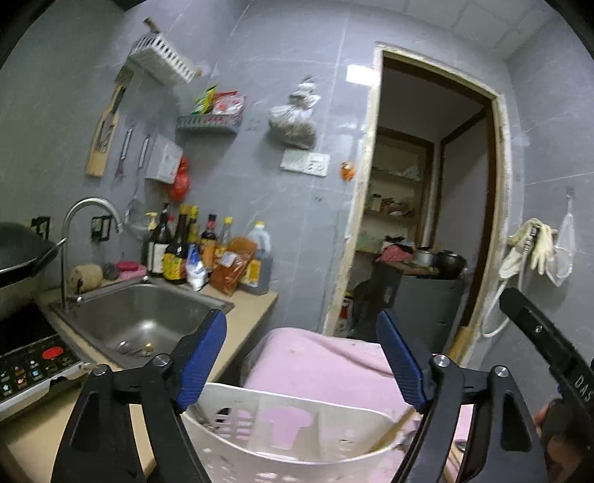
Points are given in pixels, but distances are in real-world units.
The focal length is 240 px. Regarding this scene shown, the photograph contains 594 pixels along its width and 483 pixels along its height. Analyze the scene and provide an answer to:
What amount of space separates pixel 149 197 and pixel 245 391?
2.752ft

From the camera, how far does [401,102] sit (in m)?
1.61

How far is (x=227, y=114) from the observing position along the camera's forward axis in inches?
30.30

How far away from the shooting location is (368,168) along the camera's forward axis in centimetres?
85.8

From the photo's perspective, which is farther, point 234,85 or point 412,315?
point 412,315

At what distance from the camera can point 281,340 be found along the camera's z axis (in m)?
0.50

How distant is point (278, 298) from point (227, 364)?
1.676 ft

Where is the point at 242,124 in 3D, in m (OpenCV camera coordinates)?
(-0.227, -0.486, 0.874)

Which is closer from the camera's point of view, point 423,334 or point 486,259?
point 486,259

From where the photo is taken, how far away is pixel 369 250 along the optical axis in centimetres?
204.9

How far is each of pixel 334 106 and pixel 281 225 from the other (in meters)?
0.53

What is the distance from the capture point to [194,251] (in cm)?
75.7

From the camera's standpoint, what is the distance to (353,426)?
6.60 inches

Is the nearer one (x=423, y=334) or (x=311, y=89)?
(x=311, y=89)

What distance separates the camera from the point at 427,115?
1.62 meters

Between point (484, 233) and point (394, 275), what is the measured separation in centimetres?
59.1

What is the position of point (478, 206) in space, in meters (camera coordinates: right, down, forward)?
(1.174, -0.238, 1.171)

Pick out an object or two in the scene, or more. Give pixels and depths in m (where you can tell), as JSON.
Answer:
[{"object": "wooden stick-like utensil", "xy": [394, 428]}, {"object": "steel sink", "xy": [145, 317], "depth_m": 0.623}, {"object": "pink cloth", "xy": [329, 367], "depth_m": 0.423}, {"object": "faucet", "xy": [65, 259]}, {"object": "white slotted utensil basket", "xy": [294, 447]}, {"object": "induction cooker", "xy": [27, 367]}]
